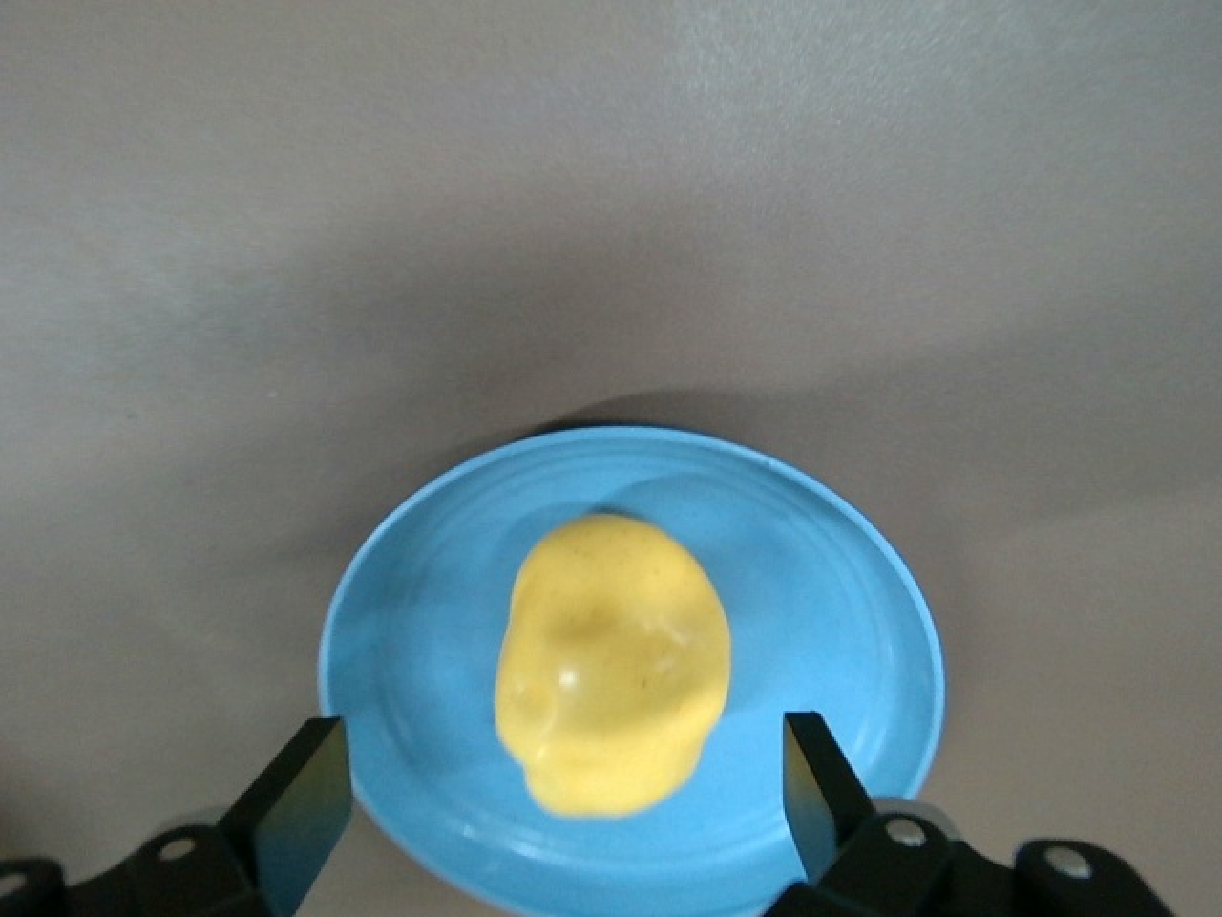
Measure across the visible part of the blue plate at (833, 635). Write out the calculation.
True span ≈ 19.9 cm
Edge pixels: (321, 671), (942, 671)
Span in pixels = 942 - 321 = 621 px
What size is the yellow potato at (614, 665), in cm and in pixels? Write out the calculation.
True span ≈ 8.7 cm
Edge pixels: (590, 814), (639, 522)
Span in pixels = √((639 - 590)² + (814 - 522)²) = 296 px
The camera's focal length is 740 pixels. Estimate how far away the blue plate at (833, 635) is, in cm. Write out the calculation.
Depth = focal length × true span / span in pixels = 740 × 19.9 / 621 = 23.7 cm
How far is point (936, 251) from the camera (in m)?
0.209
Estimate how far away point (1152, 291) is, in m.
0.210
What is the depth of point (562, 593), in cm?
20.4
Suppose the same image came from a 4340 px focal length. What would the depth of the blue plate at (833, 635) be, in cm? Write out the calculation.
Depth = focal length × true span / span in pixels = 4340 × 19.9 / 621 = 139.1 cm
